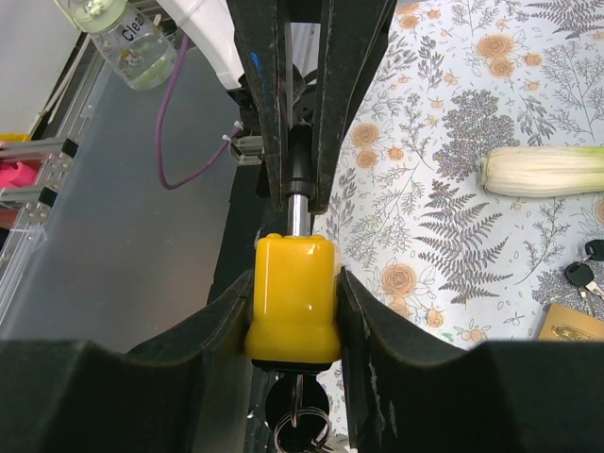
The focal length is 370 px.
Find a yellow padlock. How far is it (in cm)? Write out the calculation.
Location: (293, 329)
Edge pixels: (292, 362), (295, 236)
Size in the image = √((295 - 292)² + (362 - 236)²) = 126 px
Actual size ≈ 3.5 cm
Depth = focal length × actual size / size in the image = 370 × 3.5 / 126 = 10.3 cm
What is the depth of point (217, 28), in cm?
38.9
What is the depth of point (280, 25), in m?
0.10
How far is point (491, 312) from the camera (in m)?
0.39
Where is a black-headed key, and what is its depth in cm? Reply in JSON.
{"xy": [579, 274], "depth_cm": 36.3}
